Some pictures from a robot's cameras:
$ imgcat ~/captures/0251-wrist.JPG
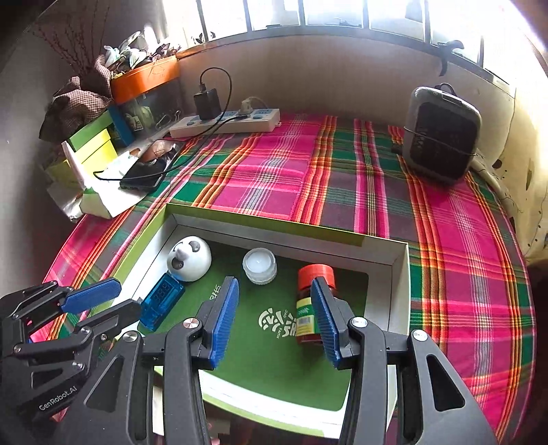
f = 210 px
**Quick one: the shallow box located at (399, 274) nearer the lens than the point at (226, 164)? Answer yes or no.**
yes

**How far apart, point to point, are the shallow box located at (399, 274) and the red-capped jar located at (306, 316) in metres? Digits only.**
0.084

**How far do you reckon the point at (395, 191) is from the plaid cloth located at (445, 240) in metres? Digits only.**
0.091

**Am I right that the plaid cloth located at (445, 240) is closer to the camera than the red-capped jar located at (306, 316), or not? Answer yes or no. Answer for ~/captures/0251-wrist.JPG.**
no

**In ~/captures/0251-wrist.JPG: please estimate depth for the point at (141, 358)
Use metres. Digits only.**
0.059

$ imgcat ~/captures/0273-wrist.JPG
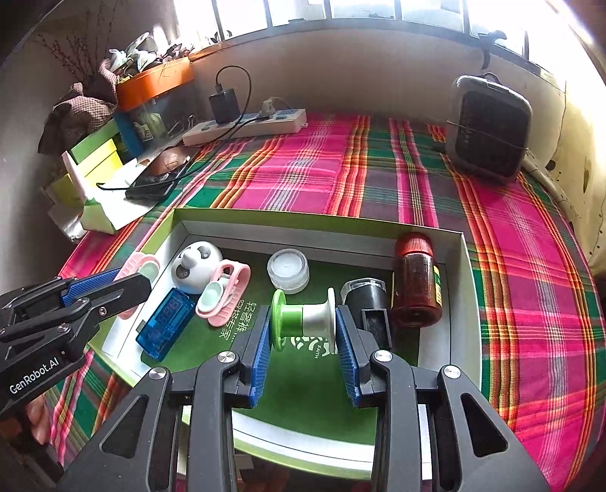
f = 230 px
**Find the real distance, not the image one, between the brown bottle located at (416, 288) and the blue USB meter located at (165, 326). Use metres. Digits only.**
0.164

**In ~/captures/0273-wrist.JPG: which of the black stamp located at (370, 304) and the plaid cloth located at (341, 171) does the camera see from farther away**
plaid cloth

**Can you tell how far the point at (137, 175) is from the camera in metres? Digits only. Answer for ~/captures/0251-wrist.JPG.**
0.291

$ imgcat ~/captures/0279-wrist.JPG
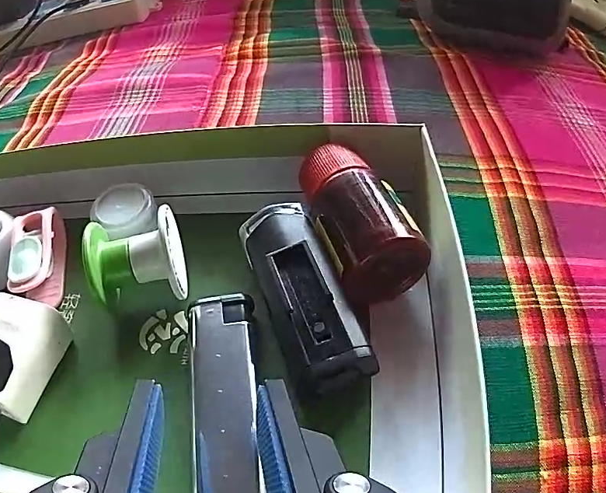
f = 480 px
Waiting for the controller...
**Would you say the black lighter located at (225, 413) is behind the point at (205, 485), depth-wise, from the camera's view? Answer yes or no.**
yes

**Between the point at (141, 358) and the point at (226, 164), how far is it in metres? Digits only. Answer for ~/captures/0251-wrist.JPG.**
0.282

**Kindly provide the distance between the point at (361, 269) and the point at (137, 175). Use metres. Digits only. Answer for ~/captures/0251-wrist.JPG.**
0.351

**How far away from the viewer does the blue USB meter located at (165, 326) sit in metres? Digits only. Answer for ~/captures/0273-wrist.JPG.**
0.138

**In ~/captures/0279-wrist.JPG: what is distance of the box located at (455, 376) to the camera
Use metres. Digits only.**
0.131

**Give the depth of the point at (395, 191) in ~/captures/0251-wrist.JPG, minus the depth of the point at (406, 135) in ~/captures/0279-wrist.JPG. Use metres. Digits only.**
0.055

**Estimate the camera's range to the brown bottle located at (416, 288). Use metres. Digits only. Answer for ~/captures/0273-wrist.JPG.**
0.117

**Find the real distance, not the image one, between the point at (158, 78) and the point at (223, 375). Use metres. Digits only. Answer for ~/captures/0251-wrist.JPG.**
0.646

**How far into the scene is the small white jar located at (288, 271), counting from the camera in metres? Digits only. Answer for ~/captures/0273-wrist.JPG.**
0.151

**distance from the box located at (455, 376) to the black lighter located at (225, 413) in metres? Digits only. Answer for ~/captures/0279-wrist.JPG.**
0.067

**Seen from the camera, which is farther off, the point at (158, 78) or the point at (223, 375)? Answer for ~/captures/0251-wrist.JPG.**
point at (158, 78)

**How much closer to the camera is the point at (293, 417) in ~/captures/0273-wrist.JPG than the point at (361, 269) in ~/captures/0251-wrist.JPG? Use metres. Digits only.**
0.064

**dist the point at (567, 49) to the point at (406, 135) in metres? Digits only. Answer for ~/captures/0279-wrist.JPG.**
0.260

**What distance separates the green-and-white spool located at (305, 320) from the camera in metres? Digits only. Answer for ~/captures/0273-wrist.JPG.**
0.108

